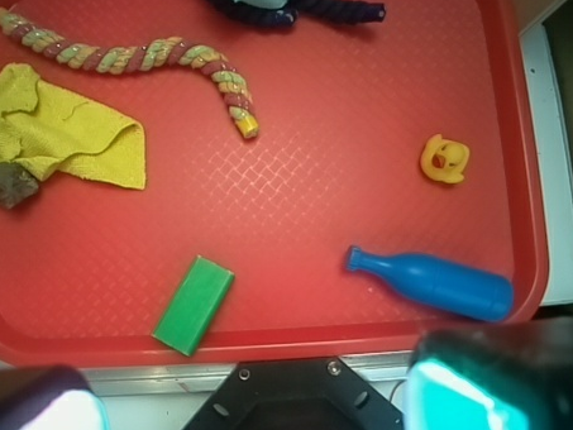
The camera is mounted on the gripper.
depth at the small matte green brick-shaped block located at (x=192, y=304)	0.27 metres.
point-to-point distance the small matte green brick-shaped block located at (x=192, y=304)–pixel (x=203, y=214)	0.07 metres.
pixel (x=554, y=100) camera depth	0.34 metres.
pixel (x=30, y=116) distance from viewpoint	0.29 metres.
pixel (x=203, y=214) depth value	0.30 metres.
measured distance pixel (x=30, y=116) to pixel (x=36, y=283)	0.12 metres.
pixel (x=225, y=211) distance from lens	0.30 metres.
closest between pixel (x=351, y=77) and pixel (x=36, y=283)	Pixel (x=36, y=283).
